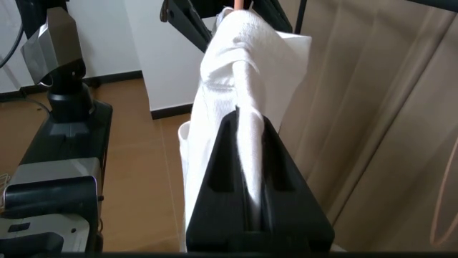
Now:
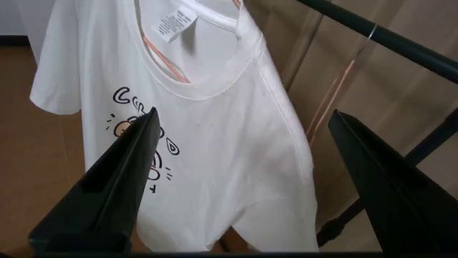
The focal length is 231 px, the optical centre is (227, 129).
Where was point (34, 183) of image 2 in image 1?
[145, 194]
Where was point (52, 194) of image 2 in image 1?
[158, 205]
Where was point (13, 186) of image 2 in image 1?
[131, 195]
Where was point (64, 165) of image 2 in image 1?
[167, 180]
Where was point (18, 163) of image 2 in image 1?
[134, 176]
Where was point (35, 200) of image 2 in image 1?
[146, 209]
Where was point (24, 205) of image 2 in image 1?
[138, 212]
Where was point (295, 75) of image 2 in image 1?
[409, 89]
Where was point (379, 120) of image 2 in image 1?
out of view
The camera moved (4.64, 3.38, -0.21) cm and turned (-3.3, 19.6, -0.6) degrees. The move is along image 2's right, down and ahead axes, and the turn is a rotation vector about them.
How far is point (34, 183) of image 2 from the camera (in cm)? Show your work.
In image 1: (145, 194)
Lens distortion: small
Without the rotation = (145, 194) rotated by (3.3, -19.6, 0.6) degrees = (41, 190)
Parallax in x = 41 - 34 = 7 px, too small to triangulate
Estimated depth ≈ 115.2 cm
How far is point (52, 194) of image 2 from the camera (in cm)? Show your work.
In image 1: (158, 205)
Lens distortion: small
Without the rotation = (158, 205) rotated by (3.3, -19.6, 0.6) degrees = (59, 202)
Parallax in y = 202 - 194 = 8 px, too small to triangulate
Estimated depth ≈ 113.9 cm
